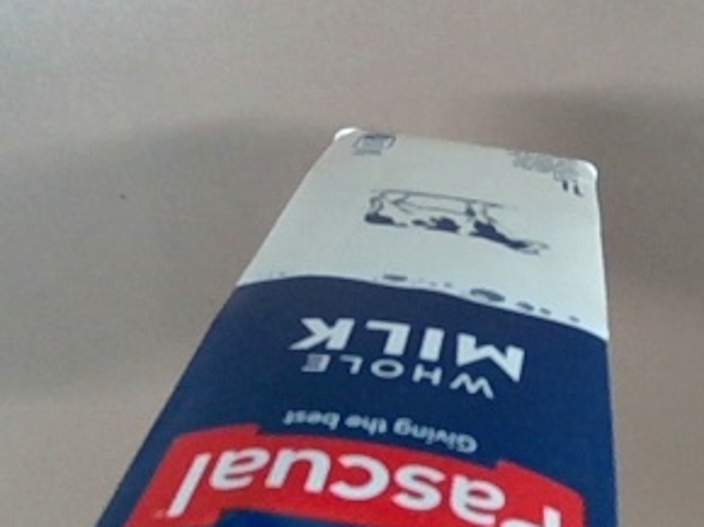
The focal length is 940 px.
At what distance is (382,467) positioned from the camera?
121mm

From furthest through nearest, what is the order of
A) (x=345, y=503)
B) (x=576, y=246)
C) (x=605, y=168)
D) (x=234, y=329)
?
(x=605, y=168), (x=576, y=246), (x=234, y=329), (x=345, y=503)

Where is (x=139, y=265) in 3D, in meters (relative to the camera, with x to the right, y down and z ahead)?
(-0.092, 0.001, 0.424)

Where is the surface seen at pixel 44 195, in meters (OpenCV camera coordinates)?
(-0.131, -0.029, 0.418)

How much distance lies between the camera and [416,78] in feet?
1.26

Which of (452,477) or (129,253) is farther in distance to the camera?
(129,253)

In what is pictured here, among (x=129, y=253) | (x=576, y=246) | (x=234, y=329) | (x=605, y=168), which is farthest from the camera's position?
(x=129, y=253)

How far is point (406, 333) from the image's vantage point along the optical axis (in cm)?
15.0

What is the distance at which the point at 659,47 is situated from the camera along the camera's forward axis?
371 millimetres

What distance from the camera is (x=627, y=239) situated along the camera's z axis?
397 millimetres

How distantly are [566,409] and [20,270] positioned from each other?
0.34 meters

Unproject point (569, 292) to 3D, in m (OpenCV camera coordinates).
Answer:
(0.039, 0.005, 0.167)

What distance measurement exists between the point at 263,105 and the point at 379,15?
0.06 m

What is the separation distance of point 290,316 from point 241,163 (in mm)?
256

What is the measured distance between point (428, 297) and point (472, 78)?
239 mm

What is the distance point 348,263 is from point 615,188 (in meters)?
0.25

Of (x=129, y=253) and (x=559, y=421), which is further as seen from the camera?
(x=129, y=253)

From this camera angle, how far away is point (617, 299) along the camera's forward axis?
0.41m

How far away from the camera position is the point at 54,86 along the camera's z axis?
1.321 feet

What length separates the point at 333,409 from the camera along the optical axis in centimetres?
13.2

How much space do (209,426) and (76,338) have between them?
0.33 m

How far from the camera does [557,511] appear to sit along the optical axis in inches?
4.56
